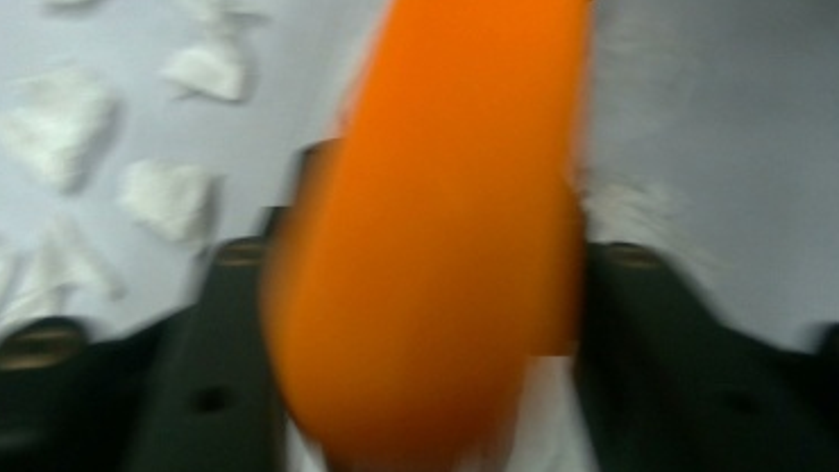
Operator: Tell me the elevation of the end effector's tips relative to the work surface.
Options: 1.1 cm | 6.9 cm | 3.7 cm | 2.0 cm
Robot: 6.9 cm
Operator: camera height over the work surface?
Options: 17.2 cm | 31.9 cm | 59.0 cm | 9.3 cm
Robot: 17.2 cm
